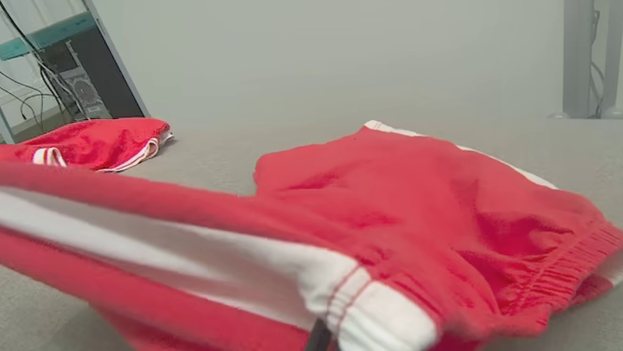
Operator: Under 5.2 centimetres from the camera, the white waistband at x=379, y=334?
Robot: No
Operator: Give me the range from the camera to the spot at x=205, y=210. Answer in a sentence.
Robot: The spot at x=205, y=210 sits about 12.2 centimetres away.
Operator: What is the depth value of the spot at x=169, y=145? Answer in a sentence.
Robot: The spot at x=169, y=145 sits about 63.4 centimetres away.
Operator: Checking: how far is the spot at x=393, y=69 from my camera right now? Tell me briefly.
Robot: Estimated at 79.1 centimetres.
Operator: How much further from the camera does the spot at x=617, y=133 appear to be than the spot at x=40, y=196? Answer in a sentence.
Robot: That's about 17.0 centimetres.
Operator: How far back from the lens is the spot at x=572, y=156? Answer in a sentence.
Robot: I'd estimate 31.6 centimetres.
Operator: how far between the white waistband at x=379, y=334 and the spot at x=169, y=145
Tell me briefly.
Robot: Looks like 59.6 centimetres.
